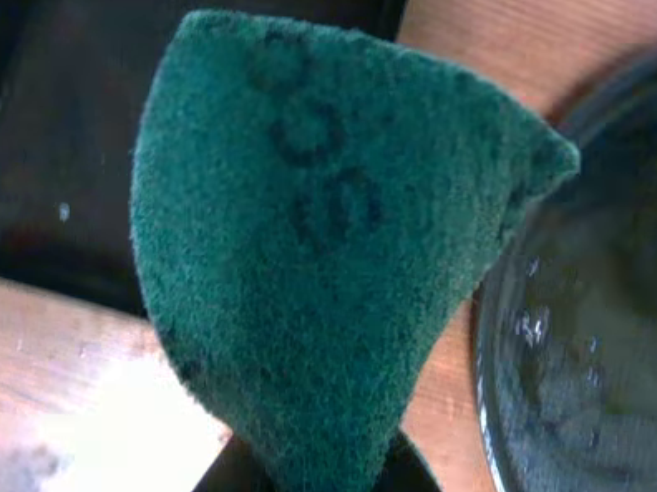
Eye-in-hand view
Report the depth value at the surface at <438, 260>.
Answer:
About 6.5 cm.
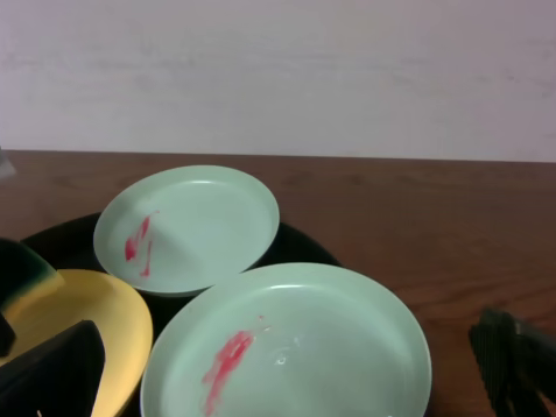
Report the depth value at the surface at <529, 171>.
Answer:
About 57.8 cm.
